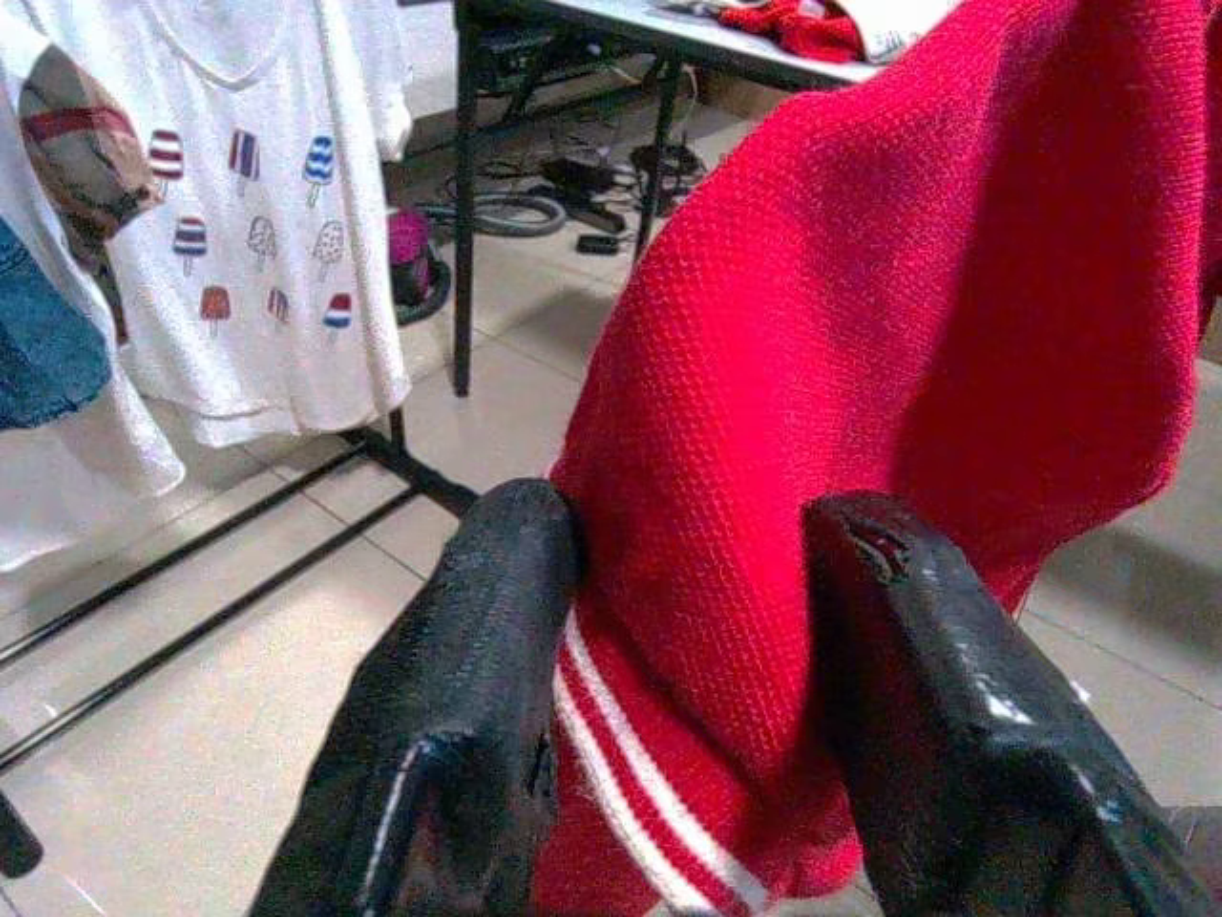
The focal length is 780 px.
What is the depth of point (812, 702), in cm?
7.9
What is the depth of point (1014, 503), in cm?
11.4
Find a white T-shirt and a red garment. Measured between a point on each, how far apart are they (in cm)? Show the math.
White T-shirt: pixel (252, 277), depth ≈ 85.6 cm
Red garment: pixel (927, 297), depth ≈ 10.0 cm
Offset in the image plane ≈ 47.7 cm
Depth offset = 85.6 - 10.0 = 75.6 cm
Total distance = sqrt(offset in the image plane^2 + depth offset^2) = sqrt(47.7^2 + 75.6^2) = 89.4 cm
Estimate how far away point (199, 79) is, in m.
0.739
